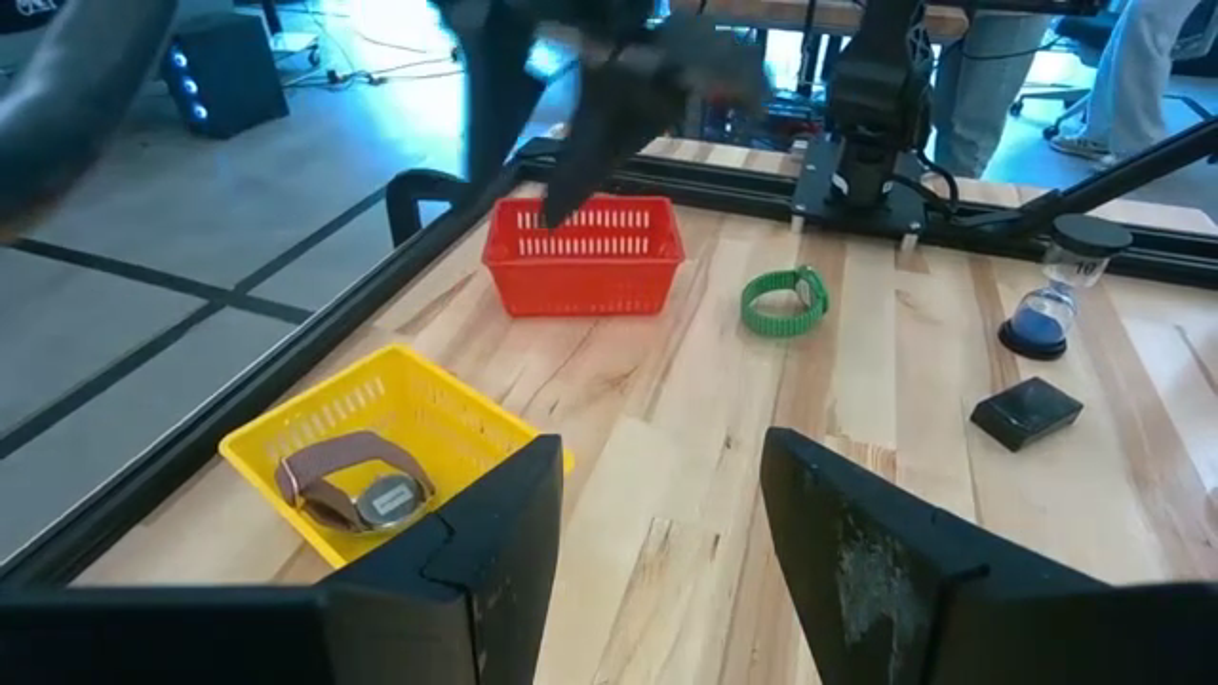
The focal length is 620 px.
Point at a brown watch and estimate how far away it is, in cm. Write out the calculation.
Location: (387, 505)
Edge pixels: (289, 503), (421, 467)
Size in pixels = sqrt((421 - 289)**2 + (503 - 467)**2) = 137 px
True size ~ 6.6 cm
Distance from the camera = focal length * true size / size in pixels = 620 * 6.6 / 137 = 29.9 cm
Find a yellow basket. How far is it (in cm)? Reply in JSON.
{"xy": [394, 396], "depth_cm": 38.6}
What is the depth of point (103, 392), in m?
1.692
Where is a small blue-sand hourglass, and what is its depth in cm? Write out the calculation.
Location: (1089, 238)
Edge pixels: (1019, 352), (1101, 219)
Size in pixels = sqrt((1101 - 1019)**2 + (352 - 219)**2) = 156 px
True size ~ 10.7 cm
Distance from the camera = focal length * true size / size in pixels = 620 * 10.7 / 156 = 42.5 cm
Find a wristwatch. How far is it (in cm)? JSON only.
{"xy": [802, 278], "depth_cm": 50.3}
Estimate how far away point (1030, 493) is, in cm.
36.4
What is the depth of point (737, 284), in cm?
54.1
